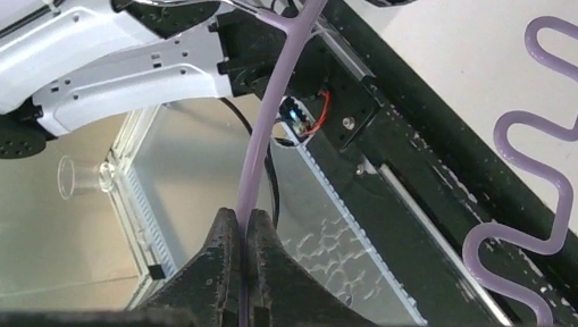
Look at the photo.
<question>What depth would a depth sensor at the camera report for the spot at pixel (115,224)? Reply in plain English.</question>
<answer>The distance between the lens and the spot at pixel (115,224) is 991 mm.</answer>
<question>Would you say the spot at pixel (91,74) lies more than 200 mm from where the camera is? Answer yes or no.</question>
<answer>Yes</answer>
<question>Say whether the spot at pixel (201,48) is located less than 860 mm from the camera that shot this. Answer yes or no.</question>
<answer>Yes</answer>
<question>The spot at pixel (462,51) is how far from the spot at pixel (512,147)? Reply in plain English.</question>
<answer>The spot at pixel (512,147) and the spot at pixel (462,51) are 104 mm apart.</answer>
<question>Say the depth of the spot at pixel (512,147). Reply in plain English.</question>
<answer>The depth of the spot at pixel (512,147) is 435 mm.</answer>
